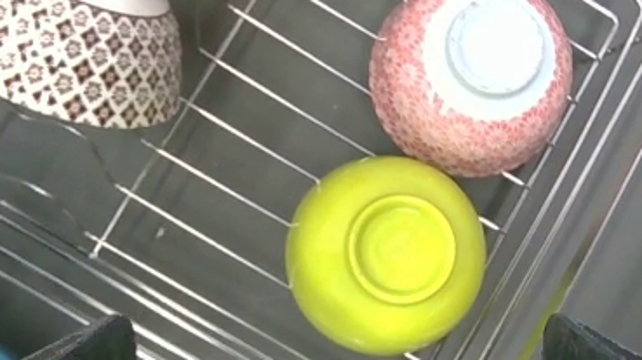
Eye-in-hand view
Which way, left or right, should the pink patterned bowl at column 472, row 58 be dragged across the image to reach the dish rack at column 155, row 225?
left
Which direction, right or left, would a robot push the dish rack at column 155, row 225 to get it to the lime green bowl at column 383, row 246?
right
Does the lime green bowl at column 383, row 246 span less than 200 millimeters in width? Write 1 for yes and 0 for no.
1
